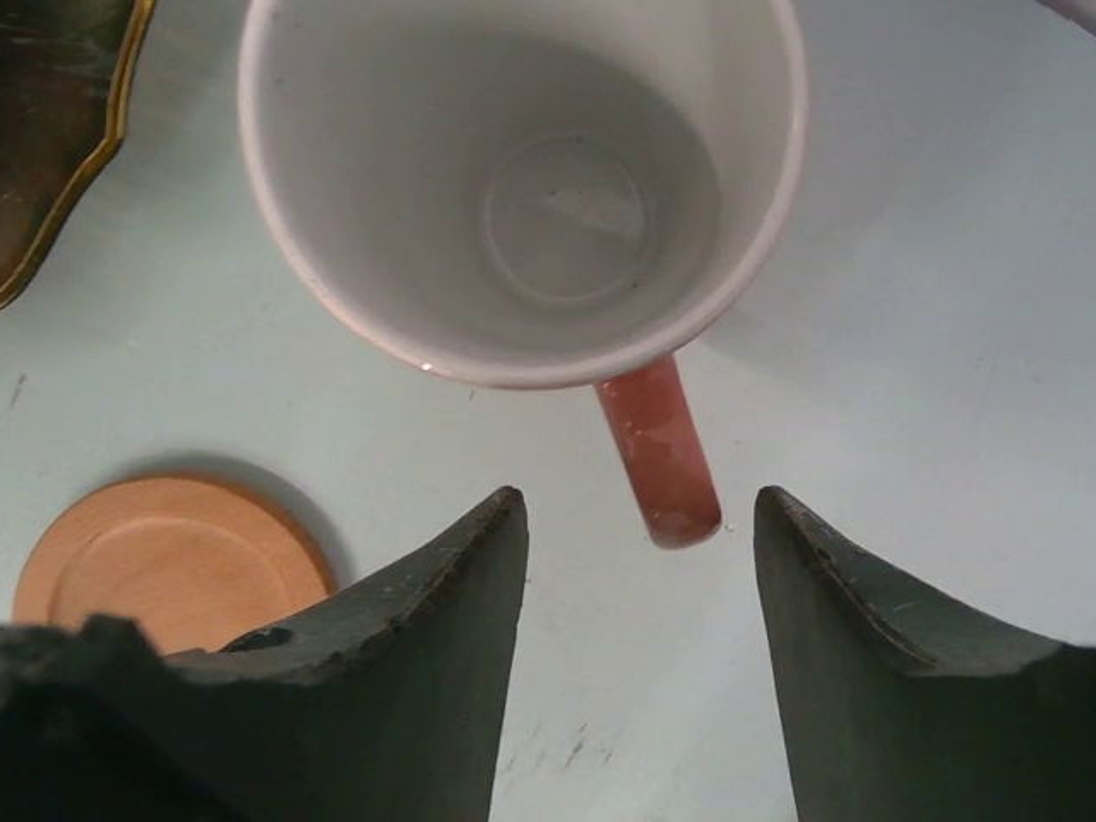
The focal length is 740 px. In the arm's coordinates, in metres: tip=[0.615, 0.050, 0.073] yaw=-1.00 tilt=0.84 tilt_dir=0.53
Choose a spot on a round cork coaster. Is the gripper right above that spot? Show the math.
Round cork coaster: at (166, 555)
Spot straight below the gripper: (636, 500)
Offset right in the picture ≈ -0.132 m
Offset up in the picture ≈ -0.023 m
Picture right, in the arm's axes = (cos(yaw), sin(yaw)) = (cos(-1.00), sin(-1.00)) = (0.540, -0.841)
Picture up, in the arm's axes = (-sin(yaw), cos(yaw)) = (0.841, 0.540)
Move = offset right × picture right + offset up × picture up = -0.132 × (0.540, -0.841) + (-0.023) × (0.841, 0.540) = (-0.091, 0.099) m
New position = tip + move = (0.615, 0.050) + (-0.091, 0.099) = (0.524, 0.149) m
Length of the move = √((-0.091)² + 0.099²) = 0.134 m
Lined up (within 0.02 m)? 0.134 ≥ 0.02, so no
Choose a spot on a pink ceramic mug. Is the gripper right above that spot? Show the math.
Pink ceramic mug: at (567, 206)
Spot straight below the gripper: (636, 500)
Offset right in the picture ≈ -0.017 m
Offset up in the picture ≈ 0.074 m
Picture right, in the arm's axes = (cos(yaw), sin(yaw)) = (cos(-1.00), sin(-1.00)) = (0.540, -0.841)
Picture up, in the arm's axes = (-sin(yaw), cos(yaw)) = (0.841, 0.540)
Move = offset right × picture right + offset up × picture up = -0.017 × (0.540, -0.841) + 0.074 × (0.841, 0.540) = (0.053, 0.054) m
New position = tip + move = (0.615, 0.050) + (0.053, 0.054) = (0.668, 0.104) m
Length of the move = √(0.053² + 0.054²) = 0.076 m
Lined up (within 0.02 m)? 0.076 ≥ 0.02, so no
